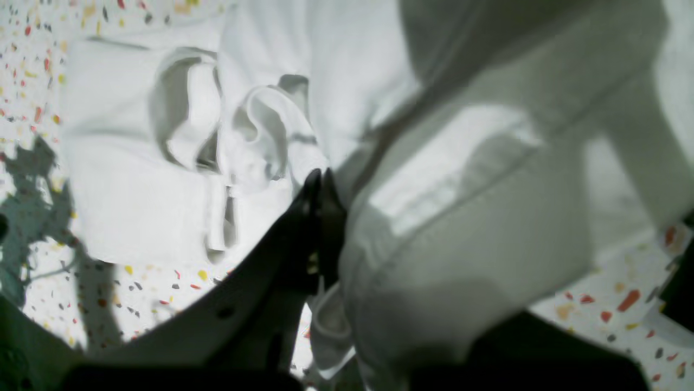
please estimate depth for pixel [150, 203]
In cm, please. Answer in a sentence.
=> Looking through the camera, pixel [150, 203] is about 28.7 centimetres away.
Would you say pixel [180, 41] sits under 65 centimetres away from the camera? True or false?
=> True
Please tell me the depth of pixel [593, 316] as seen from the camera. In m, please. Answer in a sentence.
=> Pixel [593, 316] lies at roughly 0.233 metres from the camera.
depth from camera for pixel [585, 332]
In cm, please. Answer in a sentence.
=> The camera sees pixel [585, 332] at a depth of 23.6 centimetres.
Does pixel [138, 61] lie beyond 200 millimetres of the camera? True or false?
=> True
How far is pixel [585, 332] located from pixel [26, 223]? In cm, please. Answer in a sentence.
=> The direct distance between pixel [585, 332] and pixel [26, 223] works out to 63.9 centimetres.
